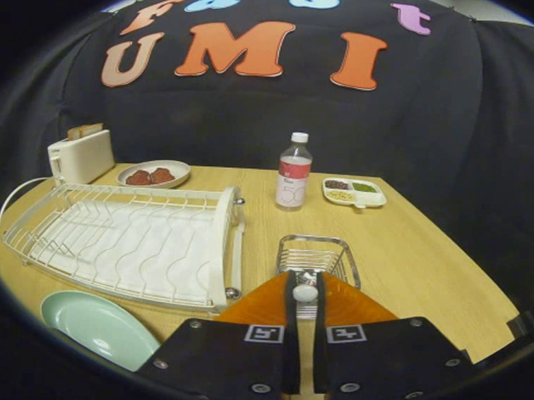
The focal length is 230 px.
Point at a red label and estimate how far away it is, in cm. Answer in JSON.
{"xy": [293, 173], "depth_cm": 42.4}
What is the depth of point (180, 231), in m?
0.351
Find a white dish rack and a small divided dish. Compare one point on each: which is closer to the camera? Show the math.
White dish rack: at (131, 243), depth: about 29.7 cm
Small divided dish: at (354, 191), depth: about 55.9 cm
Comparison: 29.7 < 55.9
Closer: white dish rack
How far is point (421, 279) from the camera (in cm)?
30.2
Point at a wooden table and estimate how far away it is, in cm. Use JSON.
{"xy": [420, 264], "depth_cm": 33.7}
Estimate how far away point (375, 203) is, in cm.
52.0
